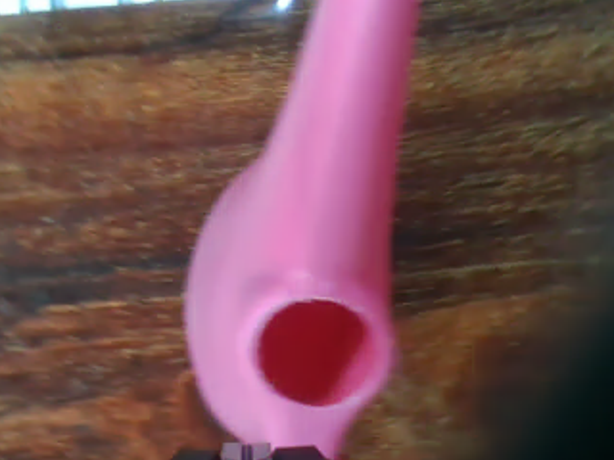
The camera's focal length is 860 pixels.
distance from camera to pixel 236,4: 51 centimetres
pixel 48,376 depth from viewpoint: 51 centimetres
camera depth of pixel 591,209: 53 centimetres
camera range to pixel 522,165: 53 centimetres
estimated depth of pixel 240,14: 51 centimetres
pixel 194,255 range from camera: 48 centimetres
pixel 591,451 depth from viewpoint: 53 centimetres
